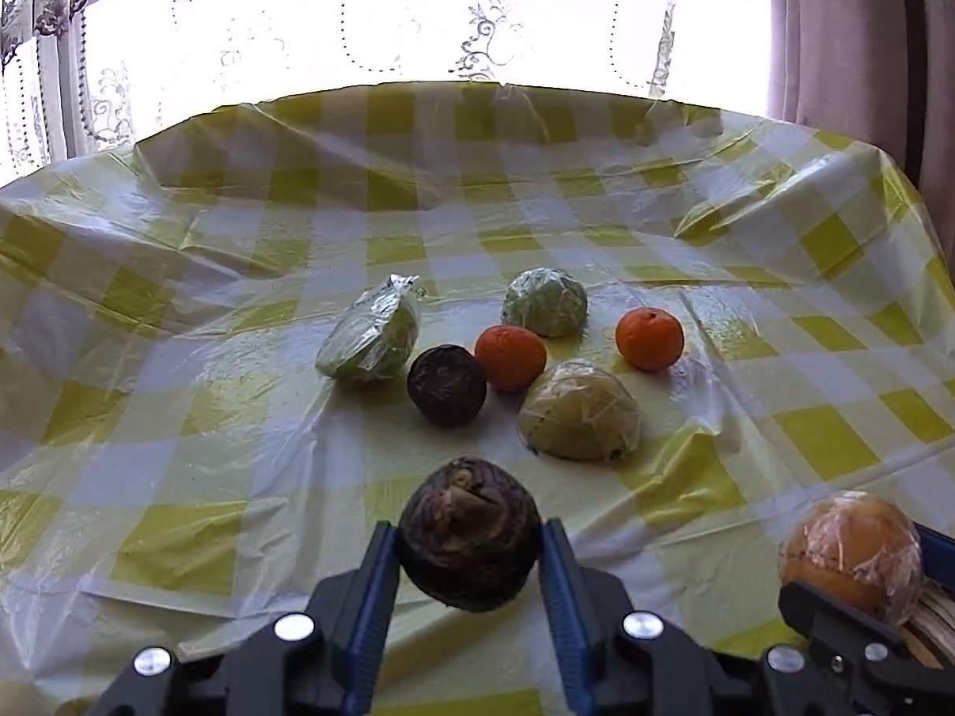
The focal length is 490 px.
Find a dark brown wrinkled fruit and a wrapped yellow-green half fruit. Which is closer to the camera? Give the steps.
Dark brown wrinkled fruit: at (468, 531), depth ≈ 11.1 cm
Wrapped yellow-green half fruit: at (579, 419), depth ≈ 21.5 cm
Depths: 11.1 < 21.5
Closer: dark brown wrinkled fruit
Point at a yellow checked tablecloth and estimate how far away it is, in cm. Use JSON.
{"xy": [158, 339], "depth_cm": 31.6}
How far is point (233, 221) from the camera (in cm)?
43.6
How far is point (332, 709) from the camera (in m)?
0.064
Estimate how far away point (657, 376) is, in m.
0.274
